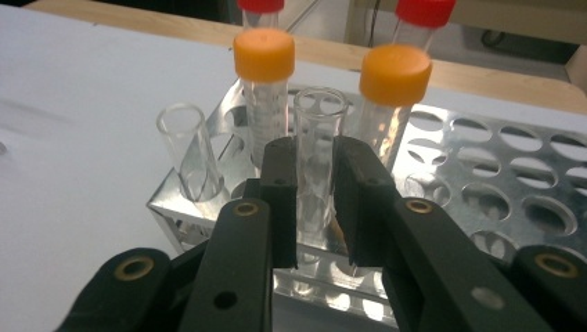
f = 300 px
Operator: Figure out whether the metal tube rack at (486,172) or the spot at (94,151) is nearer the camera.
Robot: the metal tube rack at (486,172)
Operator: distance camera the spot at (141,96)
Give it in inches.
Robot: roughly 11.5in
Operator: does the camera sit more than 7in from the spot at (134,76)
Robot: yes
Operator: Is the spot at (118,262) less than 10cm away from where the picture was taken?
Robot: yes
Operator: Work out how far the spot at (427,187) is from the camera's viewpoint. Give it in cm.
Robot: roughly 12.9cm
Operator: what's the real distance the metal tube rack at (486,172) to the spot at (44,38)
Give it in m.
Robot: roughly 0.485m
